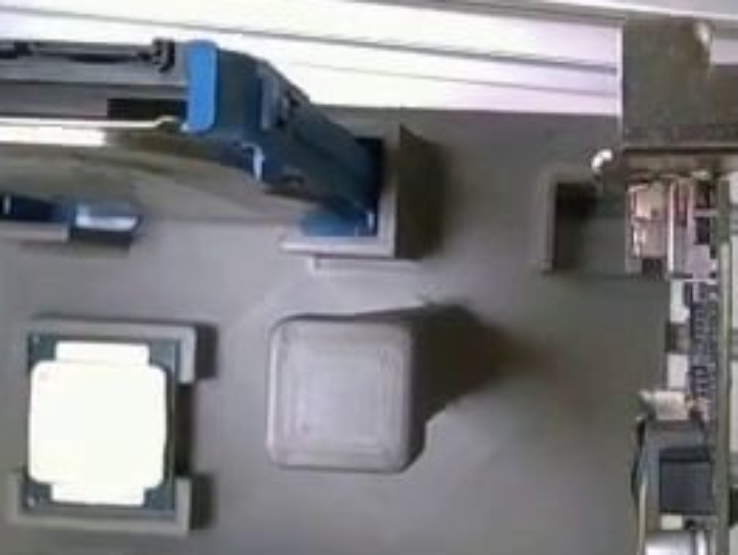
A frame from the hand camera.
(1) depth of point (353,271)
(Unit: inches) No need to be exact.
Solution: 14 inches
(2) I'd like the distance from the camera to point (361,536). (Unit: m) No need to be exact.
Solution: 0.35 meters
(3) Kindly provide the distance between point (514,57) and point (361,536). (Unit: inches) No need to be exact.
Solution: 6 inches
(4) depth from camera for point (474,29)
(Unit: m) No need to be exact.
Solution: 0.36 meters
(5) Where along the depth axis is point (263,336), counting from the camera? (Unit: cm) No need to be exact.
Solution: 36 centimeters
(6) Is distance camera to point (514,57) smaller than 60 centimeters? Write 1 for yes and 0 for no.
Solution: 1
